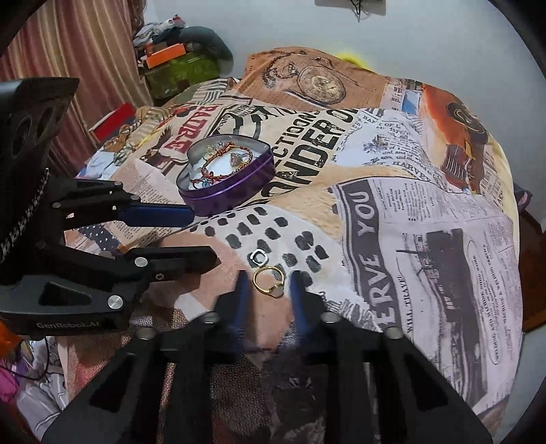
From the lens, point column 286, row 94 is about 430 millimeters away.
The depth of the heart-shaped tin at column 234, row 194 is 194 millimeters.
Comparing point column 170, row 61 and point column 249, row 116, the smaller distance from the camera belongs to point column 249, row 116.
